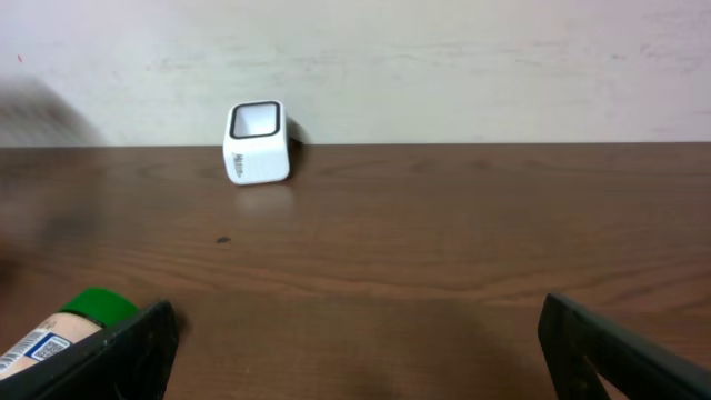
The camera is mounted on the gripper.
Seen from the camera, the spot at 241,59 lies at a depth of 22.5 in.
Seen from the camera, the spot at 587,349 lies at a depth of 3.0 in.
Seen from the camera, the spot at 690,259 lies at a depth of 13.2 in.
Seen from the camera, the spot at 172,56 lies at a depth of 23.0 in.
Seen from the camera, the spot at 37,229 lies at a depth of 17.9 in.
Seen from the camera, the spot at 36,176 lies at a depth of 23.5 in.
